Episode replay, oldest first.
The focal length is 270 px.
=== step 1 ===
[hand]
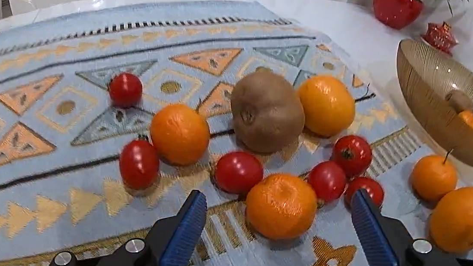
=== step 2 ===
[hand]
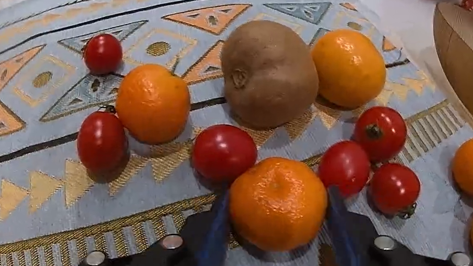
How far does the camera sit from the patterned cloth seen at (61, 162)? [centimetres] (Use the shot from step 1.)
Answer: around 14 centimeters
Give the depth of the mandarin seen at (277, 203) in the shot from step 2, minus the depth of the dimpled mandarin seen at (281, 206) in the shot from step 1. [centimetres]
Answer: -5 centimeters
